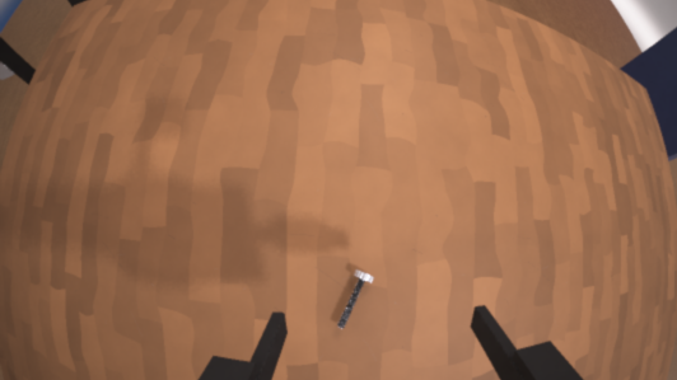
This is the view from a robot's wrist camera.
1. How far to go forward till I'm level with the bolt? Measure in cm.
The bolt: 7.0 centimeters.
2. What 3D move, in the hand's own frame, puts the fingertips on the surface at (182, 27)? Measure in cm.
Move 19.9 centimeters left, 21.2 centimeters up and 15.3 centimeters forward.
3. Sideways, where's the bolt compared to the fingertips? Measure in cm.
For the bolt: 1.3 centimeters left.
4. Is the gripper going to be short of the surface at (232, 306) even after moving 12 centimeters in the direction it points? Reply YES or NO.
NO
5. In this picture, the surface at (232, 306) is left of the gripper or right?
I'd say left.
